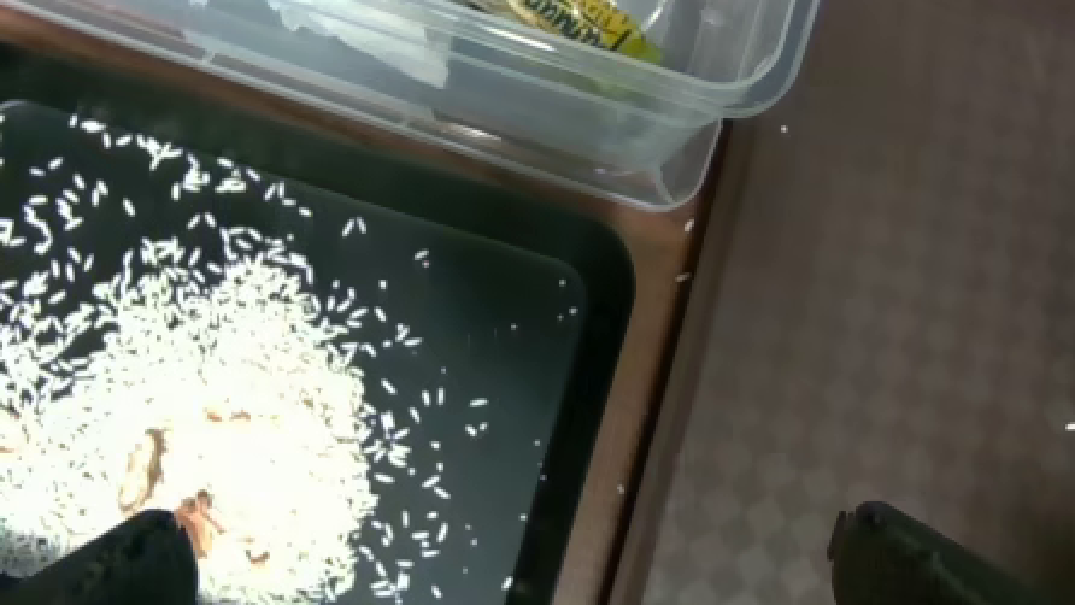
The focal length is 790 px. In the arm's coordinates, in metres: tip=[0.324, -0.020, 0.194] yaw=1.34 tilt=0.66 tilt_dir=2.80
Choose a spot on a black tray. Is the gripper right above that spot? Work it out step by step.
Black tray: pixel (519, 249)
Going straight down, the gripper lands at: (459, 469)
Gap right in the image ≈ 0.022 m
Gap up in the image ≈ 0.084 m
Image right, in the arm's axes = (cos(yaw), sin(yaw)) = (cos(1.34), sin(1.34)) = (0.229, 0.973)
Image up, in the arm's axes = (-sin(yaw), cos(yaw)) = (-0.973, 0.229)
Move = gap right * image right + gap up * image up = 0.022 * (0.229, 0.973) + 0.084 * (-0.973, 0.229) = (-0.077, 0.041) m
New position = tip + move = (0.324, -0.020) + (-0.077, 0.041) = (0.247, 0.021) m
Length of the move = sqrt((-0.077)^2 + 0.041^2) = 0.087 m
Lined up (within 0.02 m)? 0.087 >= 0.02, so no
